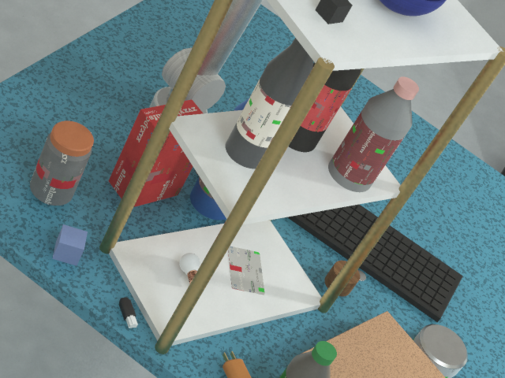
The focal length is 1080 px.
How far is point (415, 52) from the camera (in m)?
1.251
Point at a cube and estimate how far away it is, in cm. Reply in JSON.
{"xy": [69, 245], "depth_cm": 150.5}
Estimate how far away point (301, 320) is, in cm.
163.5
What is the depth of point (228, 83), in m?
1.986
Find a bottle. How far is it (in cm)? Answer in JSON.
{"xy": [374, 137], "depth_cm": 139.3}
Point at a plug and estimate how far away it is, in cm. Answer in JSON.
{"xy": [128, 312], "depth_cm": 149.3}
